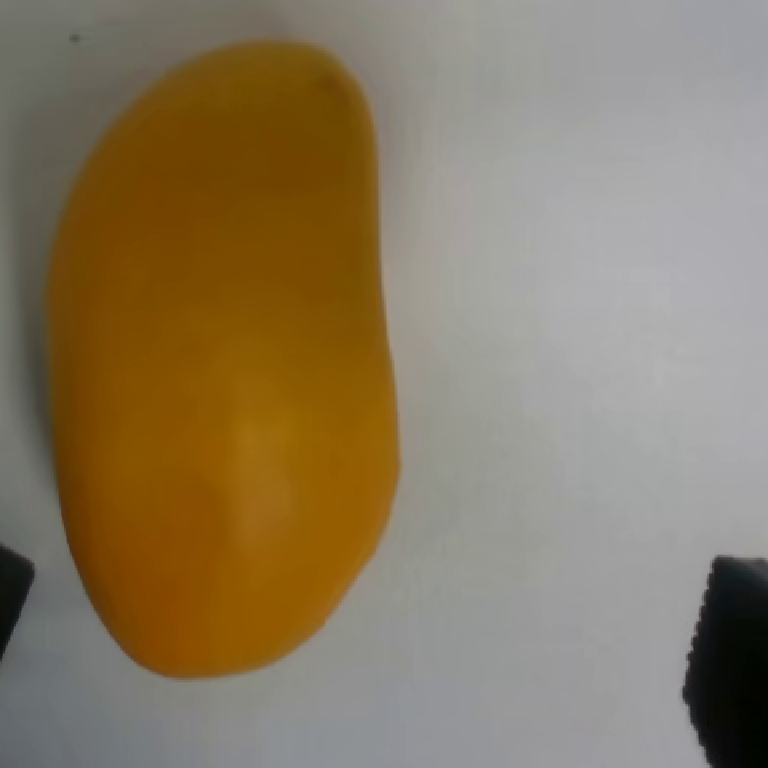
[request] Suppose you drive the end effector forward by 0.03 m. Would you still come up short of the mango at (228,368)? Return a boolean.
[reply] true
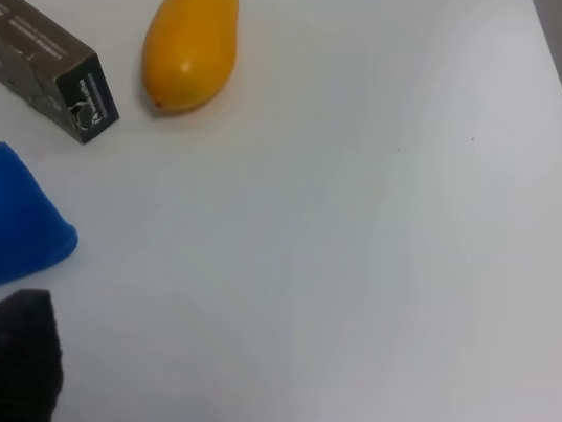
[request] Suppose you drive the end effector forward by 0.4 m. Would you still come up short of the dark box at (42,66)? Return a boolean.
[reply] false
